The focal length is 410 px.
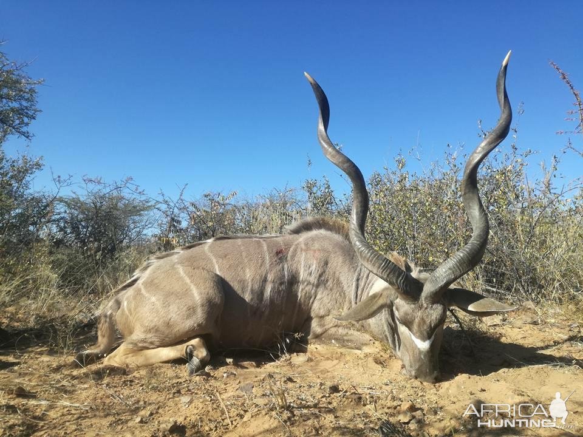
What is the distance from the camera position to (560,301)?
13.6 ft

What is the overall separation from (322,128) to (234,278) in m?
1.51

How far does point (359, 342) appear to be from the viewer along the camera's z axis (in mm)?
3475

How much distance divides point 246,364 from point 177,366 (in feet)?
1.76

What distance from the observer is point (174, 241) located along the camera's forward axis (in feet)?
20.1

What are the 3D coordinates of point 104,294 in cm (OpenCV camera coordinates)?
(-232, 94, 510)

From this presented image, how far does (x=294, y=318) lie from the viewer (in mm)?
3703

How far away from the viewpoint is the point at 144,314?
10.7 feet

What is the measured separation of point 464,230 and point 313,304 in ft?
7.05

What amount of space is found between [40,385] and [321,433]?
183 centimetres

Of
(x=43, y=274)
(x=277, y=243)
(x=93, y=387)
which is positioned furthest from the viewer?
(x=43, y=274)

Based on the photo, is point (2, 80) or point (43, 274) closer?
point (43, 274)

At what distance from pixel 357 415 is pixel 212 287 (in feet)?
5.28

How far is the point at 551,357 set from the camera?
9.80 feet

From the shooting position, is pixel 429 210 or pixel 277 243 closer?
pixel 277 243

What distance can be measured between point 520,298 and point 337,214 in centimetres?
281

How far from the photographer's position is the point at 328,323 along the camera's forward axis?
3645 mm

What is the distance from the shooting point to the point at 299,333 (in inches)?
146

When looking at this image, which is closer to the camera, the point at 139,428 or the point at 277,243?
the point at 139,428

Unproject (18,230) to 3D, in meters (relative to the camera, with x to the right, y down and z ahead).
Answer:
(-3.85, 0.18, 5.81)

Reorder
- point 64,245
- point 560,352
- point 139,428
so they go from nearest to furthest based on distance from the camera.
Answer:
point 139,428, point 560,352, point 64,245

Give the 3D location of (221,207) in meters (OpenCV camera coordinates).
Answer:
(-1.11, -0.18, 6.49)

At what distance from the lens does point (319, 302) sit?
12.2ft
